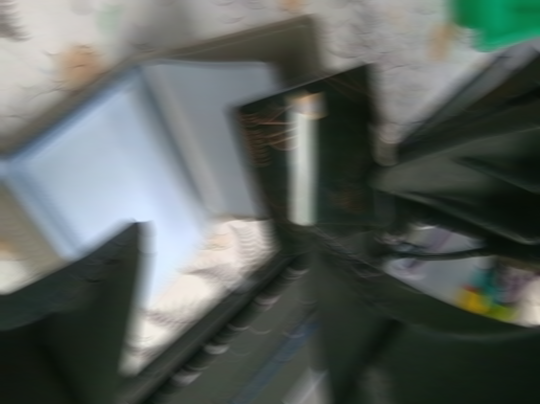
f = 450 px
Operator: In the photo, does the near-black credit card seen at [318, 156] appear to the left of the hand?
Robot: nope
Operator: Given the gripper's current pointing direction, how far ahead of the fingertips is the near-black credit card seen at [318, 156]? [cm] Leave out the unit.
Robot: 3.7
